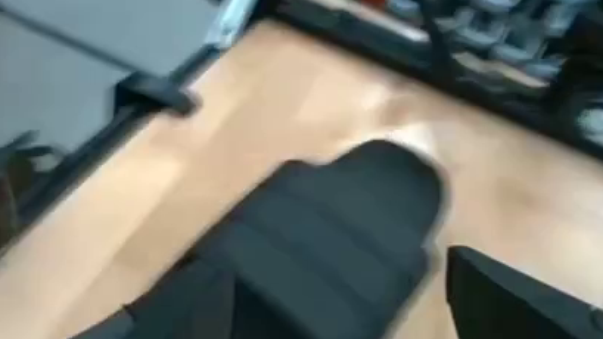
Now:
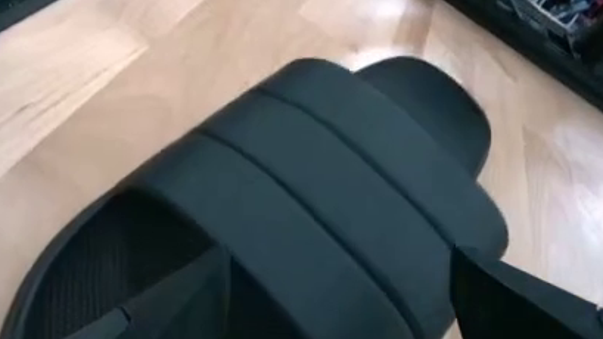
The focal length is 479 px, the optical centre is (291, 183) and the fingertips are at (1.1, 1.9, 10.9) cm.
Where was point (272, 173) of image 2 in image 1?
[273, 232]
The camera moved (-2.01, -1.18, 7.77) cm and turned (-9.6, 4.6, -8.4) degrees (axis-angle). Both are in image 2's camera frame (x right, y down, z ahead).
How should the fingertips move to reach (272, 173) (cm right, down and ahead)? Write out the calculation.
Same point in image 1: (273, 232)
Lens distortion: small
Corrected for the turn = (273, 232) rotated by (9.6, -4.6, 8.4) degrees = (233, 146)
Disparity in x = 233 - 272 = -39 px
Pixels from centre = 233 - 291 = -58 px
Depth = (focal length × move right - pixels from centre × move ahead) / disparity = (479 × (-2.01) - (-58) × 7.77) / (-39) = (-962.79 - (-450.66)) / (-39) = -512.13 / (-39) = 13.1 cm
Right of the camera = (x - centre x) × depth / focal length = (272 - 291) × 13.1 / 479 = -0.5 cm
Down from the camera = (y - centre y) × depth / focal length = (173 - 183) × 13.1 / 479 = -0.3 cm
From the fingertips = (right, down, depth) - fingertips = (-0.5, -0.3, 13.1) - (1.1, 1.9, 10.9) = (-1.6, -2.2, 2.2) cm
Between the fingers? no
